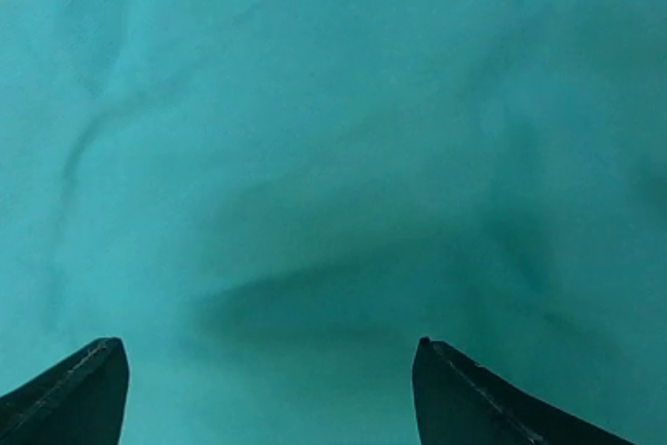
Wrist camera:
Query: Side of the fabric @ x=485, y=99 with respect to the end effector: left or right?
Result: Right
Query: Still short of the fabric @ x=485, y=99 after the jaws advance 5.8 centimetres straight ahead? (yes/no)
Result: No
